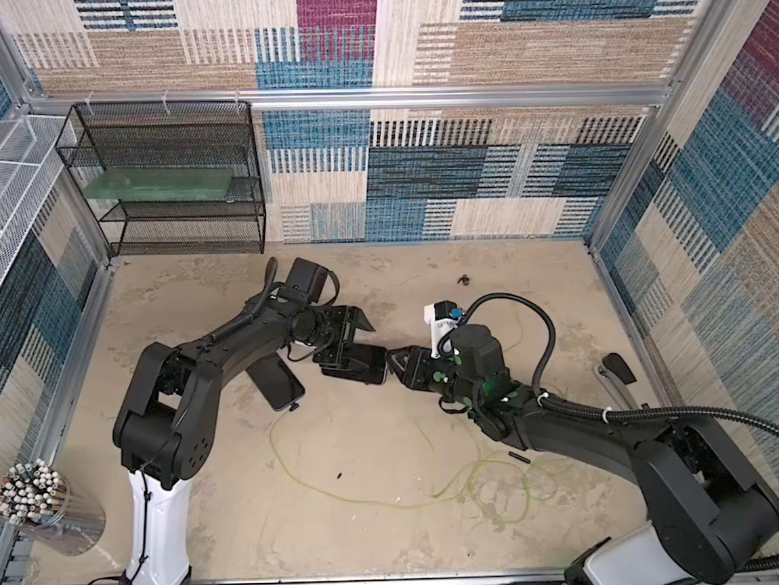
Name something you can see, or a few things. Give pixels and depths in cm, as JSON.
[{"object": "clear cup of coloured sticks", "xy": [34, 496], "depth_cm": 68.4}, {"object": "black wire mesh shelf", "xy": [171, 175], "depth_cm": 109.3}, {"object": "green board on shelf", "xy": [108, 186], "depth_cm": 104.1}, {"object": "white wire mesh basket", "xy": [4, 195], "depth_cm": 84.2}]
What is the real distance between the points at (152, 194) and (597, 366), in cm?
92.2
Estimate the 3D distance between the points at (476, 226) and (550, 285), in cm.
22.4
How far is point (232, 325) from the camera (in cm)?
65.4
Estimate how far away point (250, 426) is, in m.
0.946
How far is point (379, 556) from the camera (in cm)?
80.7
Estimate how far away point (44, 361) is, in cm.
102.1
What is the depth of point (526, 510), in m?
0.849
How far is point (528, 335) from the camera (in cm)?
107.4
